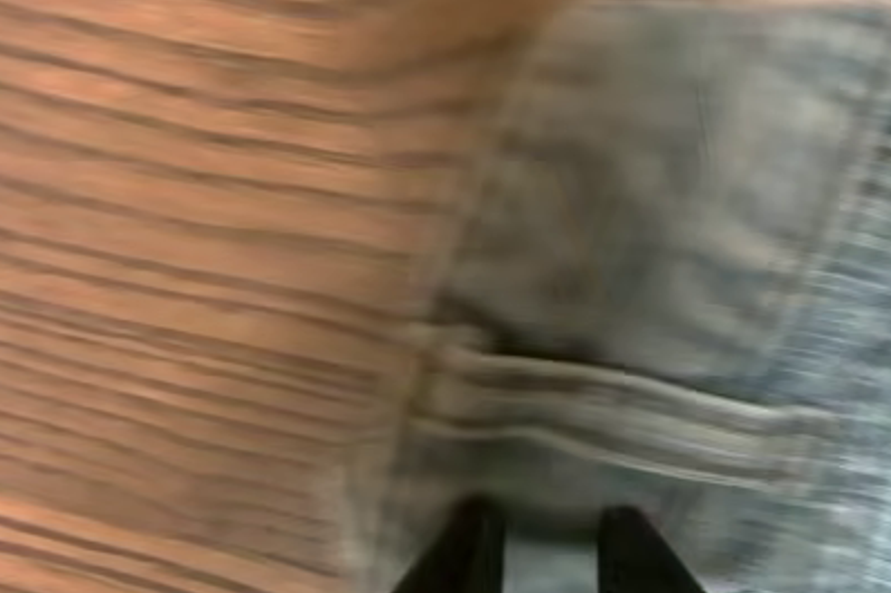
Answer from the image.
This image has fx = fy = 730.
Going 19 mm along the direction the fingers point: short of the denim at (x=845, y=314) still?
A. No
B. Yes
B
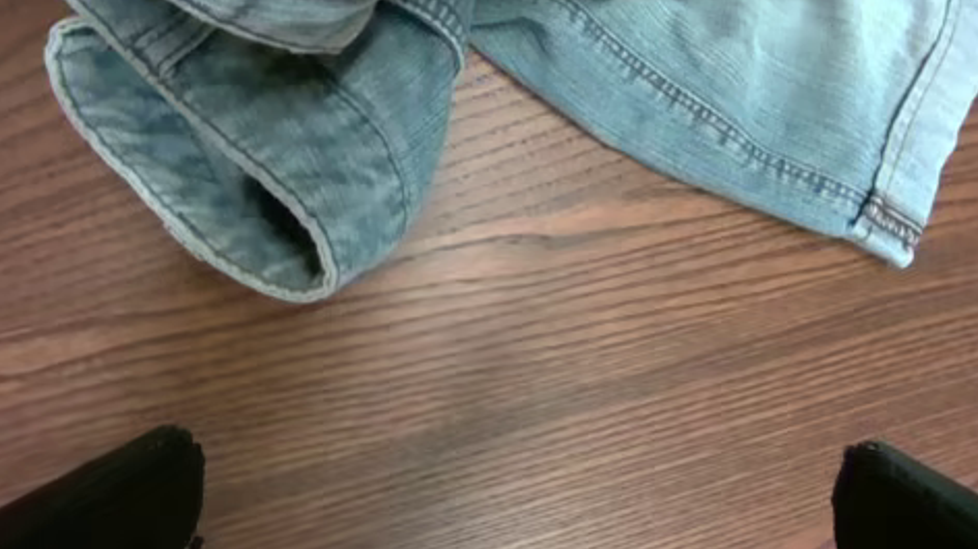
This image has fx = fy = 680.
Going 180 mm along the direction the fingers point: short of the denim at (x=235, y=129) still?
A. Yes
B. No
B
